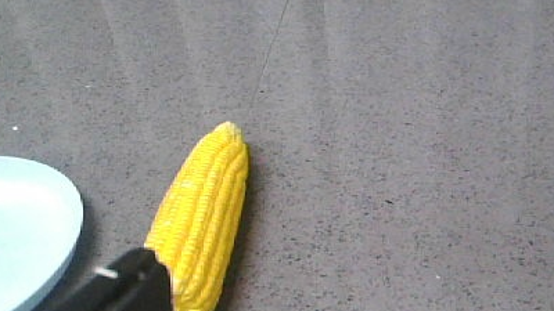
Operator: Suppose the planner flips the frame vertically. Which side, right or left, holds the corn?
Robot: Left.
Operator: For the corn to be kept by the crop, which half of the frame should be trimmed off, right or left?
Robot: Right.
